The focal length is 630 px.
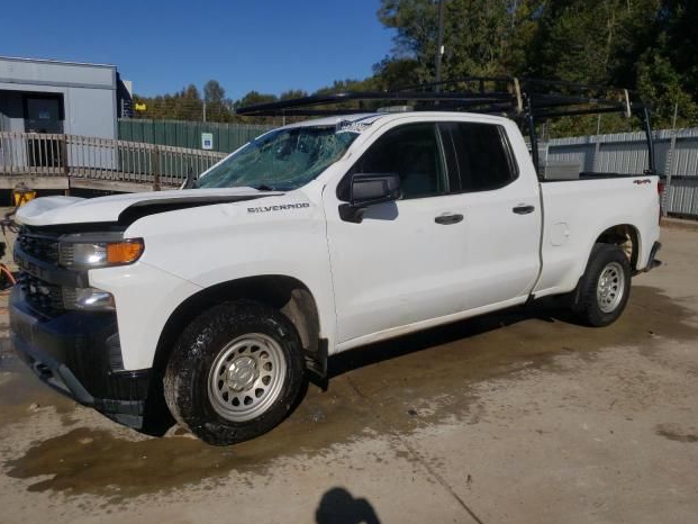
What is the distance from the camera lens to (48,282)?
132 inches

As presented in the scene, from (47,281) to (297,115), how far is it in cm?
280

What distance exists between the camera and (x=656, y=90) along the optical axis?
93.1 feet

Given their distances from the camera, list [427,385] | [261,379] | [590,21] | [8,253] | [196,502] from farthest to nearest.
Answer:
[590,21]
[8,253]
[427,385]
[261,379]
[196,502]

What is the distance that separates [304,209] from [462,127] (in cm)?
162

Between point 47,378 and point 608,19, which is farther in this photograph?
point 608,19

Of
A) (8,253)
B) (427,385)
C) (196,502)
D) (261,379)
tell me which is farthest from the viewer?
(8,253)

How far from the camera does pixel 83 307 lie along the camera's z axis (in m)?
3.17

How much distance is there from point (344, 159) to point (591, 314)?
315cm

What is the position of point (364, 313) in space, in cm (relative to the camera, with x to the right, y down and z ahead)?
(10, 33, 402)

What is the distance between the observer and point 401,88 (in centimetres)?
687

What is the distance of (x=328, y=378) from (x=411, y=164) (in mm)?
1720

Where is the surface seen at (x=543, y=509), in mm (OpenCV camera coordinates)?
(943, 1202, 3049)

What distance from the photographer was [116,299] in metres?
3.10

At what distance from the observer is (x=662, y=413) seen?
4128mm

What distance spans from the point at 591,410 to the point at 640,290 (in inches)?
169

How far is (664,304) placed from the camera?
716cm

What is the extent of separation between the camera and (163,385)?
11.8 ft

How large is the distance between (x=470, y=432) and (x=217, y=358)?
1.60 m

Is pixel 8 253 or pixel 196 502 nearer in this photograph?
pixel 196 502

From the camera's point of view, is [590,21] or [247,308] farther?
[590,21]

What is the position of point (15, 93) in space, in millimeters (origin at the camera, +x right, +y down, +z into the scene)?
(-10085, -5076, 18865)

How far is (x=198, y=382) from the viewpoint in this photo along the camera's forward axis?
3406 mm
